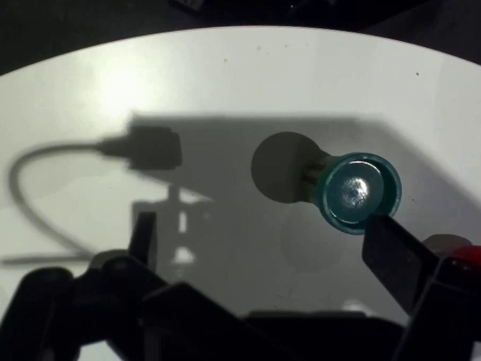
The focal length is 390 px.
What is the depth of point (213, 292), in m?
0.297
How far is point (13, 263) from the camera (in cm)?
28.2
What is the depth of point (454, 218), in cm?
30.2
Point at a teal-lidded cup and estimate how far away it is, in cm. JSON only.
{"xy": [352, 180], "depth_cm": 23.9}
